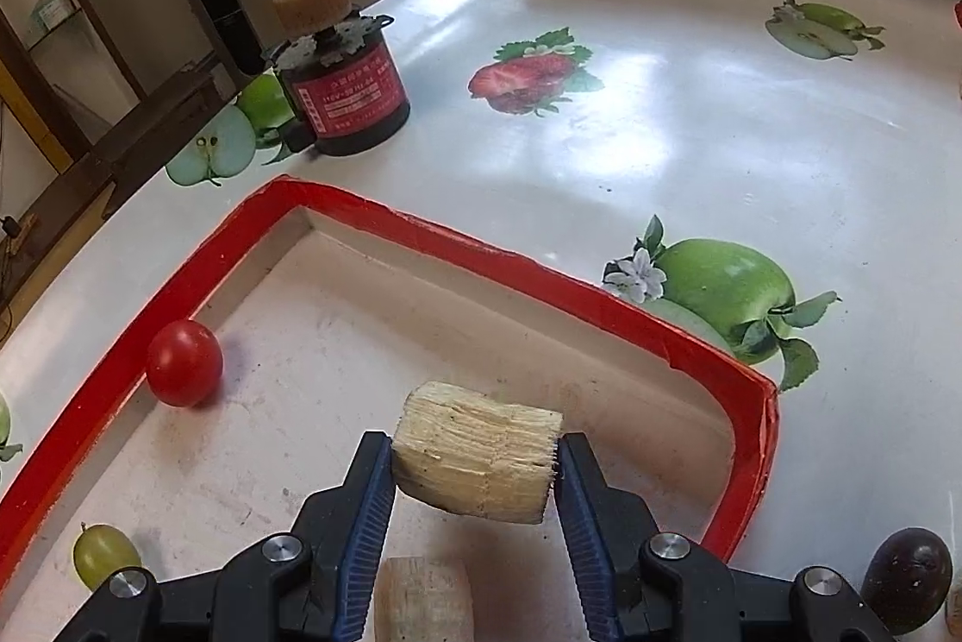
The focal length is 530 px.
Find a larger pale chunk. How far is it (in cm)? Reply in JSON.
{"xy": [475, 459], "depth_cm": 11.3}
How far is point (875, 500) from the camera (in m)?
0.112
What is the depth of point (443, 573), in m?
0.114
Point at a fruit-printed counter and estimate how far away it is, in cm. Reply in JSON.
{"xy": [759, 131], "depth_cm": 20.4}
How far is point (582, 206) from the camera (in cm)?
20.2
